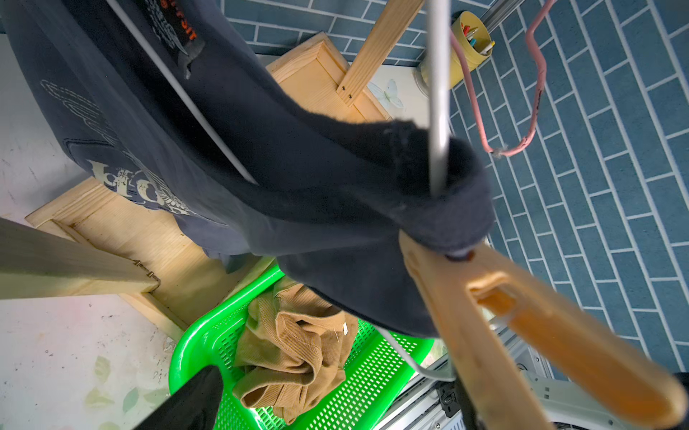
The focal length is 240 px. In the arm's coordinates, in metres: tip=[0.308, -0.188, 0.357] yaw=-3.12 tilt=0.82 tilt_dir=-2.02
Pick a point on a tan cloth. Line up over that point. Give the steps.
Tan cloth: at (295, 344)
Going straight down, the gripper lands at: (247, 314)
Error right in the picture ≈ 0.058 m
Error up in the picture ≈ -0.035 m
Picture right, in the arm's axes = (cos(yaw), sin(yaw)) = (cos(-3.12), sin(-3.12)) = (-1.000, -0.022)
Picture up, in the arm's axes = (-sin(yaw), cos(yaw)) = (0.022, -1.000)
Move = error right × picture right + error up × picture up = 0.058 × (-1.000, -0.022) + (-0.035) × (0.022, -1.000) = (-0.059, 0.034) m
Goal = tip + move = (0.308, -0.188) + (-0.059, 0.034) = (0.249, -0.154) m
Distance to move = √((-0.059)² + 0.034²) = 0.068 m
Lined up already (within 0.02 m)? 0.068 ≥ 0.02, so no
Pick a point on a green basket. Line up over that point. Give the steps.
Green basket: at (355, 406)
Going straight down, the gripper lands at: (247, 314)
Error right in the picture ≈ 0.169 m
Error up in the picture ≈ -0.134 m
Picture right, in the arm's axes = (cos(yaw), sin(yaw)) = (cos(-3.12), sin(-3.12)) = (-1.000, -0.022)
Picture up, in the arm's axes = (-sin(yaw), cos(yaw)) = (0.022, -1.000)
Move = error right × picture right + error up × picture up = 0.169 × (-1.000, -0.022) + (-0.134) × (0.022, -1.000) = (-0.172, 0.130) m
Goal = tip + move = (0.308, -0.188) + (-0.172, 0.130) = (0.136, -0.058) m
Distance to move = √((-0.172)² + 0.130²) = 0.216 m
Lined up already (within 0.02 m)? 0.216 ≥ 0.02, so no
